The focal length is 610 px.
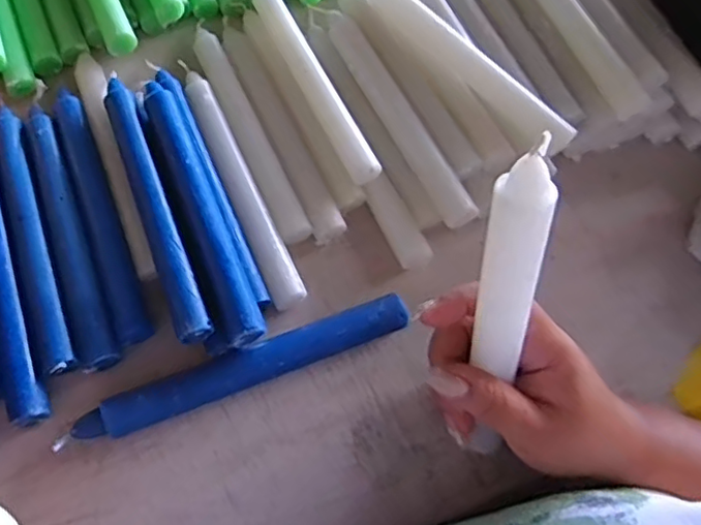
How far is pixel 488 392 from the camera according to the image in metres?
0.314

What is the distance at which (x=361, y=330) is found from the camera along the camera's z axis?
0.388 meters

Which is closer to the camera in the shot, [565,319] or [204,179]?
[204,179]

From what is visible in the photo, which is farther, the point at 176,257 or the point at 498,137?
the point at 498,137

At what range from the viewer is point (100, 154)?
0.406 m

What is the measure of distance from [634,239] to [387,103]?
0.642ft

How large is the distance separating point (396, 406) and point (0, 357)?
0.780ft

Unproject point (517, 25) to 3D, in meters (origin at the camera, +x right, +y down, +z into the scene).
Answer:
(0.126, -0.186, 0.484)

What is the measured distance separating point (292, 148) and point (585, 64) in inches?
8.88

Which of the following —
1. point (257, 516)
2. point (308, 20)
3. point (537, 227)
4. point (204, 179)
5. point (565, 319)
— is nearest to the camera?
point (537, 227)

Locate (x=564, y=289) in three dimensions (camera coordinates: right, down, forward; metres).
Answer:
(0.135, 0.015, 0.435)

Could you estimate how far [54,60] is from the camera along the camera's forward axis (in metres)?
0.435

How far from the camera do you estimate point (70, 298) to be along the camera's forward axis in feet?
1.183

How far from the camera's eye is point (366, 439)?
1.248 ft

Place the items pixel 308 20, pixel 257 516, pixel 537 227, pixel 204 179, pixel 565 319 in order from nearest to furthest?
pixel 537 227 < pixel 257 516 < pixel 204 179 < pixel 565 319 < pixel 308 20

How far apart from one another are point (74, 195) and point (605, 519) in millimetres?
343

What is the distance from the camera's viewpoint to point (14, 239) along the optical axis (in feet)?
1.211

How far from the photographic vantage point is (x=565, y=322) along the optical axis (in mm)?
428

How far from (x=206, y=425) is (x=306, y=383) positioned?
6.5 cm

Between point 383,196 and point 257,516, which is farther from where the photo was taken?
point 383,196

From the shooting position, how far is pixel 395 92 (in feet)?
1.451

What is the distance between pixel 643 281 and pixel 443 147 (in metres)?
0.159

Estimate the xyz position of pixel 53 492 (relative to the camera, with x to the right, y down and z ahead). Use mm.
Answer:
(-167, 127, 335)
